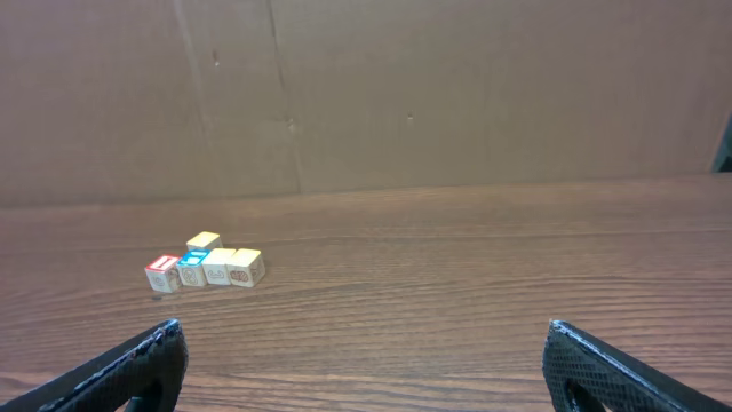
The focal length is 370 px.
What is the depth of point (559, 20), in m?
0.50
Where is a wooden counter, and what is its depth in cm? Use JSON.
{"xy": [480, 291], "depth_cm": 37.9}
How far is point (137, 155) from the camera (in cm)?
65.2
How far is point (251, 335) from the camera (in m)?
0.35
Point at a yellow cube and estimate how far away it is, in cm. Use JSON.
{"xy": [204, 242], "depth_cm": 46.2}
